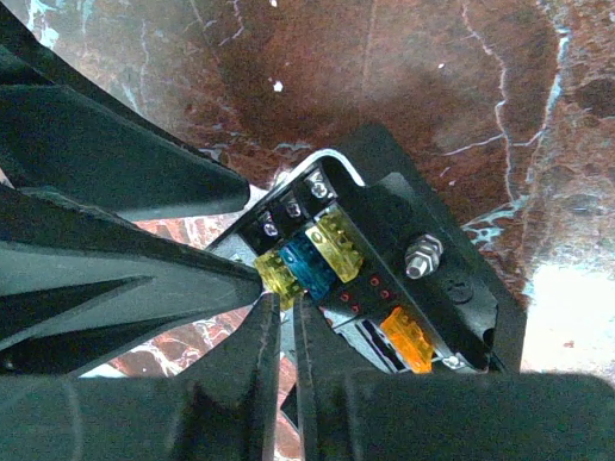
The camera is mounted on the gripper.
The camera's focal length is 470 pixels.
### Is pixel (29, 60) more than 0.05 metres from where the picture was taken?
yes

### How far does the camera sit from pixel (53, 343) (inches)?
5.1 inches

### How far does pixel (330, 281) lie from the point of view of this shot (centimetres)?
14.4 centimetres

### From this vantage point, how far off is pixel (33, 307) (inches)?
4.5 inches

